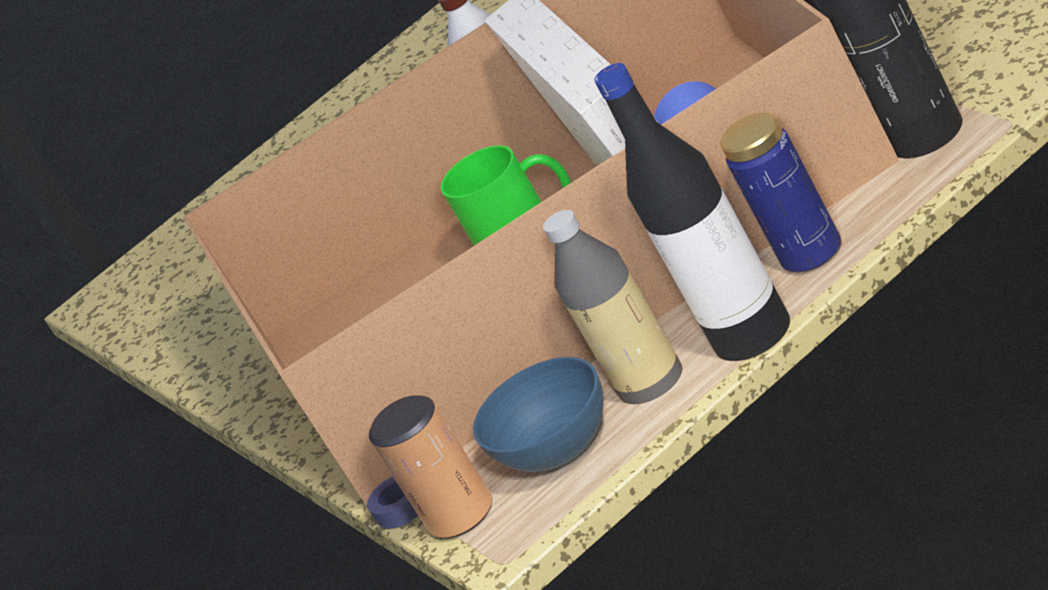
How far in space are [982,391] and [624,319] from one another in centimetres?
126.6

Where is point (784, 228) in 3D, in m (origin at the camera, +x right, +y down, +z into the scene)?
(0.238, -0.060, 2.707)

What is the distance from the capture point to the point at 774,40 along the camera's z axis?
9.796 feet

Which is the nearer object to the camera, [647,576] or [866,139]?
[866,139]

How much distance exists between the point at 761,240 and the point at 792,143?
138mm

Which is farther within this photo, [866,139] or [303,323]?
[303,323]

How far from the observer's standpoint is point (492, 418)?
2.72 m

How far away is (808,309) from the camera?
2693mm

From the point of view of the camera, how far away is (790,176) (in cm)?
268.4

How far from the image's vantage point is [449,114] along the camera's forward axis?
3.08m

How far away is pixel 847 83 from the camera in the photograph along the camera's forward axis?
2764 mm

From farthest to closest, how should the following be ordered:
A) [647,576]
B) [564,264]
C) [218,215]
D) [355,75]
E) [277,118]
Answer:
[277,118]
[647,576]
[355,75]
[218,215]
[564,264]

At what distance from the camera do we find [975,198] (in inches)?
108.18

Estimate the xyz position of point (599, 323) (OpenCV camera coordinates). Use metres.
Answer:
(0.068, 0.026, 2.648)

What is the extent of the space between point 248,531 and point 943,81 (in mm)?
1846

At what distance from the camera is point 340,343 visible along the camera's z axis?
2.70 metres

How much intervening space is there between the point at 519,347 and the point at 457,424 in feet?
0.30

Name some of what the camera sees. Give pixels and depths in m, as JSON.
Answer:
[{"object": "can", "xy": [430, 466], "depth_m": 2.622}]
